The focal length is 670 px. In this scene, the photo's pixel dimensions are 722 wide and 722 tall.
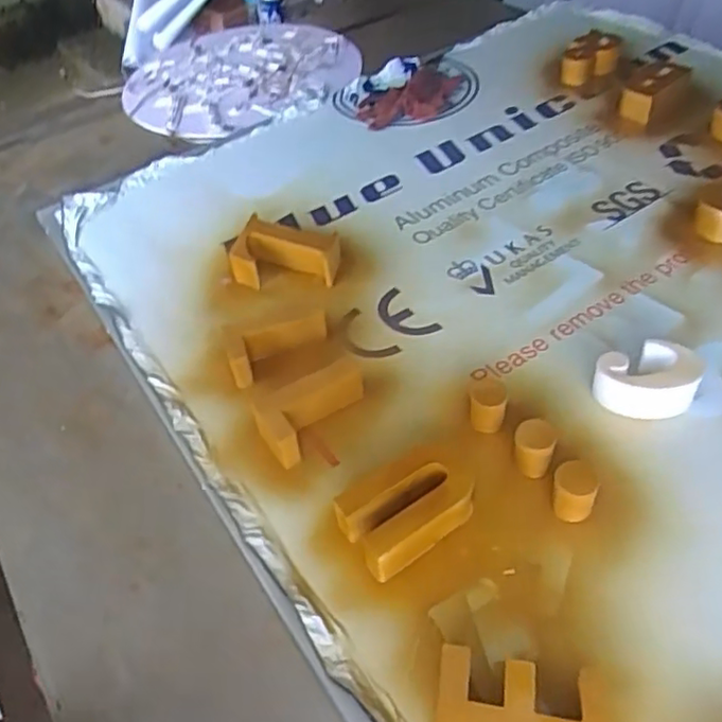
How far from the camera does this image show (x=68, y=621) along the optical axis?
57.8 centimetres

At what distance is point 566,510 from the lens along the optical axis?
559mm

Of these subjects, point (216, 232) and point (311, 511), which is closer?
point (311, 511)

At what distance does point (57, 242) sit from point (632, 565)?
794 millimetres

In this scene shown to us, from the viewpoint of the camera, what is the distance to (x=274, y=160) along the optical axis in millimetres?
1075

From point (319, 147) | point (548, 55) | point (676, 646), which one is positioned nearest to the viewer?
point (676, 646)

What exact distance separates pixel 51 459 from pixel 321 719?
1.251 ft

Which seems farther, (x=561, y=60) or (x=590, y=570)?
(x=561, y=60)

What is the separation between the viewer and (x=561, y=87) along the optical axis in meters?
1.114

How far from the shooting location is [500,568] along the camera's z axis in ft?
1.817

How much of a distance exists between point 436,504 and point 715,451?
268 mm

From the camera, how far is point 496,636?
0.517 metres

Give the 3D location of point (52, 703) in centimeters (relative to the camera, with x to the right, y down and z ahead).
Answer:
(-24.1, 26.8, 52.5)

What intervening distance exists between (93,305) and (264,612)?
0.442 m

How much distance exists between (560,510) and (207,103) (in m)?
0.933

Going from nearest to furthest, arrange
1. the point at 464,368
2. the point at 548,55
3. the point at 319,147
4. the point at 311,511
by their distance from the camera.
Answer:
the point at 311,511 → the point at 464,368 → the point at 319,147 → the point at 548,55

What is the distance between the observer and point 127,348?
2.435 feet

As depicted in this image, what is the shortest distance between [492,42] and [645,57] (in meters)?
0.267

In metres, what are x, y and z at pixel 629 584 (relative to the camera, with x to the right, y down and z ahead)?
(0.212, 0.177, 0.546)

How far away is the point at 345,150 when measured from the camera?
3.397 ft

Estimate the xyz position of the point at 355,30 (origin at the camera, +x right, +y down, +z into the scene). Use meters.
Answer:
(-0.012, -0.728, 1.460)

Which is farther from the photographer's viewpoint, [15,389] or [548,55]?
[548,55]

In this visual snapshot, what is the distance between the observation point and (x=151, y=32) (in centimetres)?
174.6
